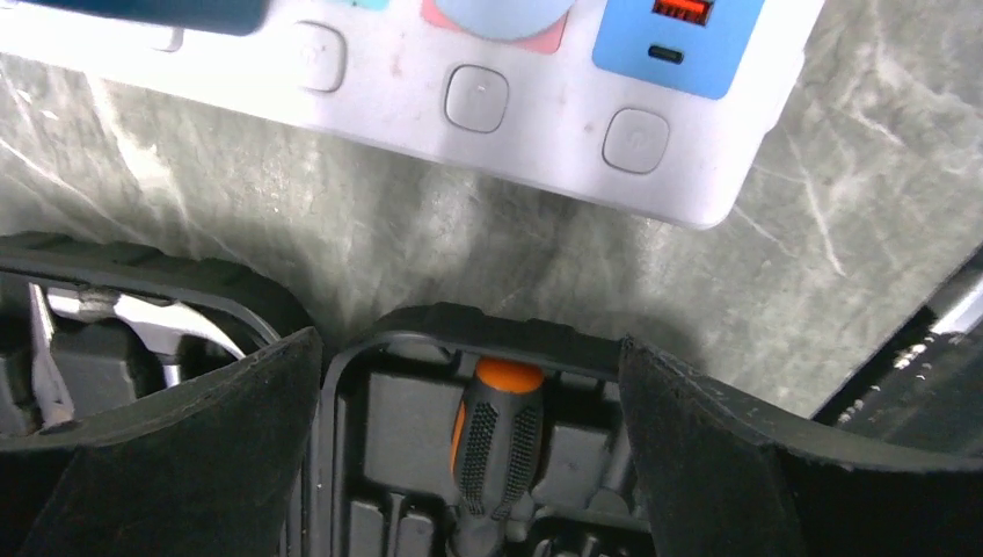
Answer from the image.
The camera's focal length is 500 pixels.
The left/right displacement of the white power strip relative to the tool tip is 4 centimetres to the right.
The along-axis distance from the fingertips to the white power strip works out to 3 centimetres.
